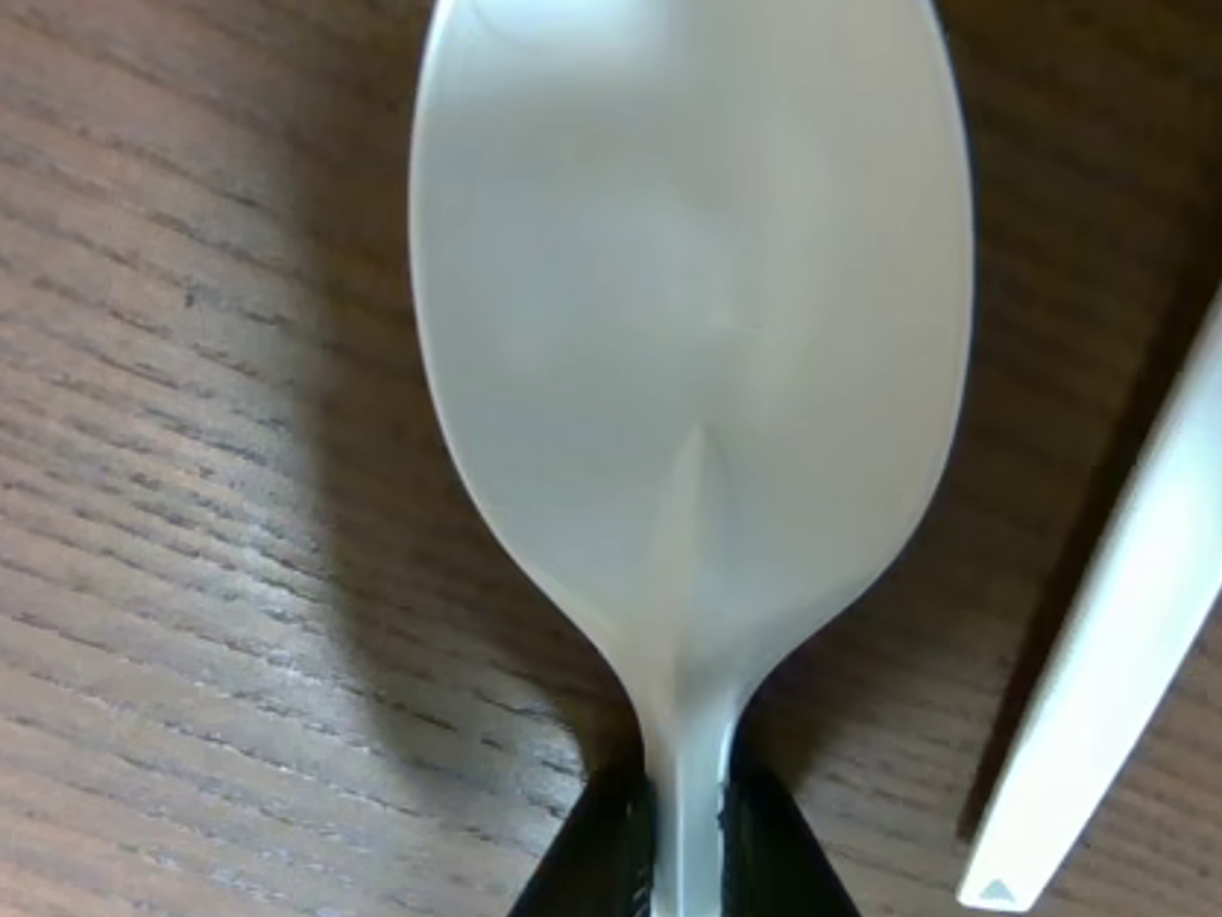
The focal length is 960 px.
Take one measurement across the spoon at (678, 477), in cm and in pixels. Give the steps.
Real span ≈ 4.0 cm
Edge pixels: (464, 477), (936, 477)
Apparent span = 936 - 464 = 472 px
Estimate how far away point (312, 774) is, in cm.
9.6
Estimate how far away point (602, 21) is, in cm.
6.7
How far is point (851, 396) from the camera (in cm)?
7.8
